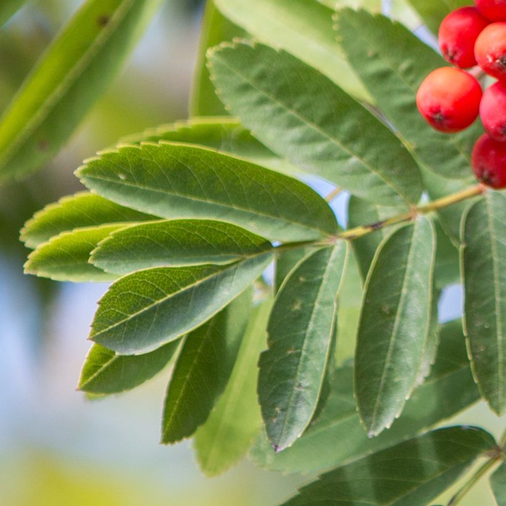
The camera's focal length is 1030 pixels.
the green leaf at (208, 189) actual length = 3.8 cm.
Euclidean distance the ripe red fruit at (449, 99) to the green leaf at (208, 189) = 3.6 cm.
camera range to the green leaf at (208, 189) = 14.9 cm.
